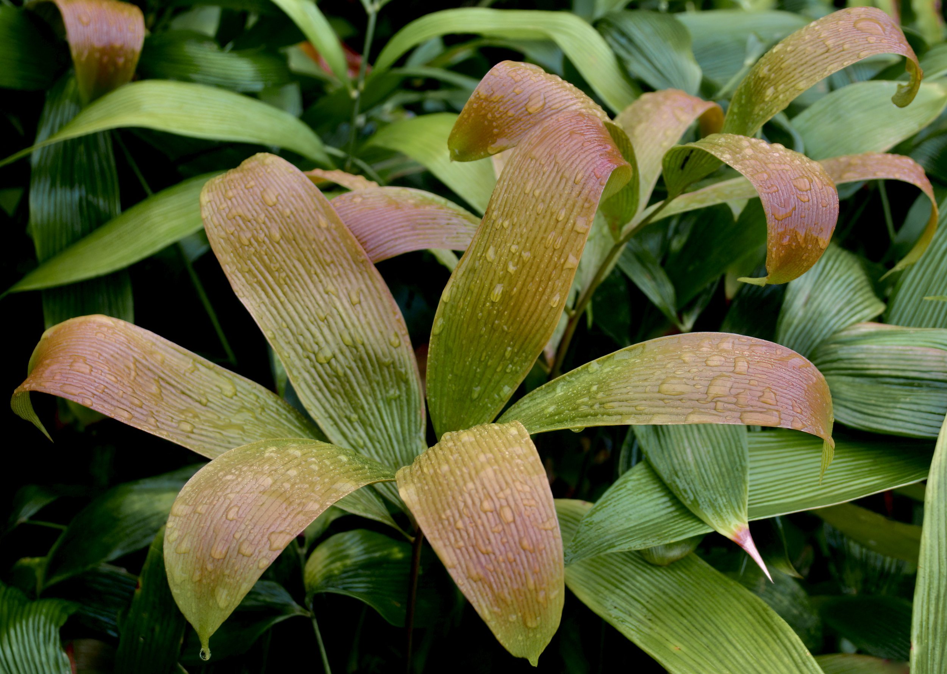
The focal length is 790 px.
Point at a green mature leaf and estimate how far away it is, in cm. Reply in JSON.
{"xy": [767, 493], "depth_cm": 30.7}
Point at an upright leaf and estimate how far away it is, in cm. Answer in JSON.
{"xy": [317, 305], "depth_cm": 29.4}
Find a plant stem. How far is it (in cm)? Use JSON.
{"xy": [595, 287], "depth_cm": 36.1}
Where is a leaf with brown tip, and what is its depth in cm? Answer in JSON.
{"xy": [685, 386], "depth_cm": 24.8}
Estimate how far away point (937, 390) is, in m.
0.32
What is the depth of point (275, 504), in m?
0.23
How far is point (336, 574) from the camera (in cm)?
35.2
